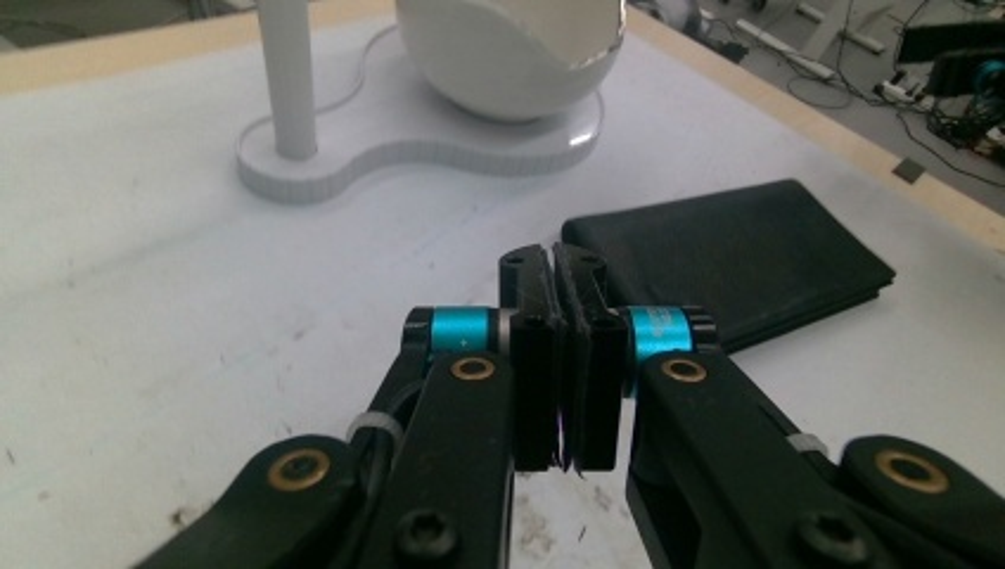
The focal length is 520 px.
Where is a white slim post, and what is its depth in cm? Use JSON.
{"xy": [297, 114], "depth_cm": 24.4}
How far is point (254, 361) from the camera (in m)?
0.201
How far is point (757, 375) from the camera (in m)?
0.253
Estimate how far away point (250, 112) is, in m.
0.294
